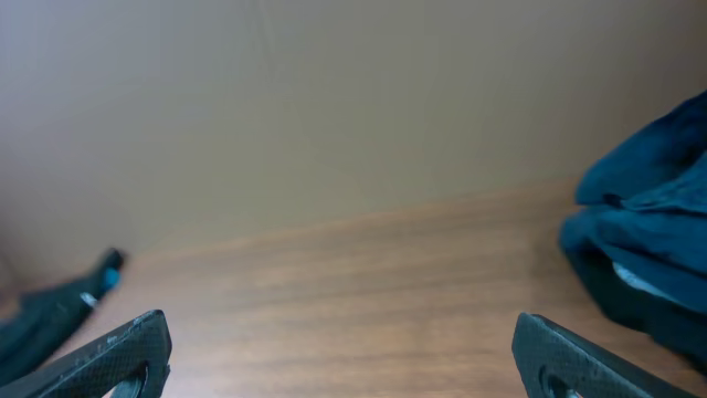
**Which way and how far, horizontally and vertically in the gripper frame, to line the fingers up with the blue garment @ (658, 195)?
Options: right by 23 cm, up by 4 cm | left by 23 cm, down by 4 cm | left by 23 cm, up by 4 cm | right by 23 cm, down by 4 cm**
right by 23 cm, down by 4 cm

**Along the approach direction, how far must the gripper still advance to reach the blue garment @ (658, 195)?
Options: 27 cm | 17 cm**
17 cm

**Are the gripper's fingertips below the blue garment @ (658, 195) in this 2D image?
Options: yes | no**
yes

